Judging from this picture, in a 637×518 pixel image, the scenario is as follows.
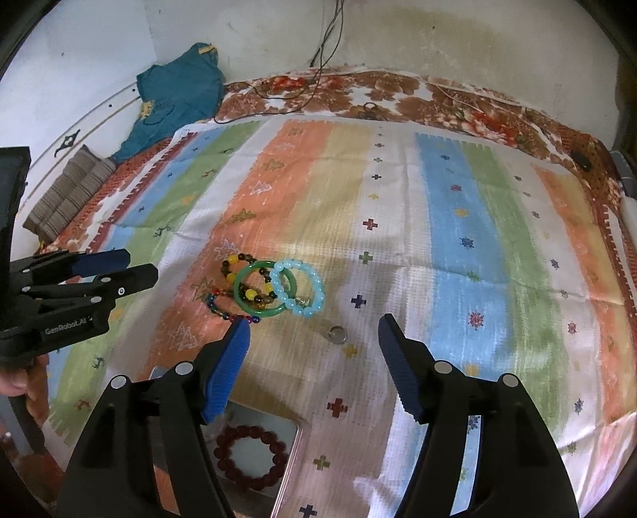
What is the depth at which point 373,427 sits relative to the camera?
0.181m

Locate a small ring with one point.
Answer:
(337, 334)

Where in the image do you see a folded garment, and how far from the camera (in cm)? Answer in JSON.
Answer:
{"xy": [175, 100], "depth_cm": 63.3}

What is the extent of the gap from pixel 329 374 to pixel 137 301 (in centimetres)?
28.4

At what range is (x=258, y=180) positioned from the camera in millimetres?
412

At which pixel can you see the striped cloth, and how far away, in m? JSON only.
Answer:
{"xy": [446, 239], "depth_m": 0.301}

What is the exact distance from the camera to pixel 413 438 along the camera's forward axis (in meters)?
0.170

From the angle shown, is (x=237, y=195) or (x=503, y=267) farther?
(x=237, y=195)

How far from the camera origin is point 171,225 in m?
0.366

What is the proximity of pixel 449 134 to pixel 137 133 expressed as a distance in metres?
1.001

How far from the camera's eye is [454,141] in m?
0.470

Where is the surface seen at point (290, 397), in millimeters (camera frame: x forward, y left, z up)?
(212, 27, -133)

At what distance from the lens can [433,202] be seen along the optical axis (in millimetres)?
345

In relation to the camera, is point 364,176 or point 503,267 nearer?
point 503,267

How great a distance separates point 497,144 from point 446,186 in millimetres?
327

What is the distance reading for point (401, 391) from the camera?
8.1cm

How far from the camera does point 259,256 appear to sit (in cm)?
31.6

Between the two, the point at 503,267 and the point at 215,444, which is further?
the point at 503,267

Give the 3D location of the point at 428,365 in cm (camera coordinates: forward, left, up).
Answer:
(7.9, -4.1, -3.9)

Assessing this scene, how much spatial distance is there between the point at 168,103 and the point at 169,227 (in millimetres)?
645

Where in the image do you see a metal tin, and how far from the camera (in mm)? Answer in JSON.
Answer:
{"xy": [296, 442], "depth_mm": 137}
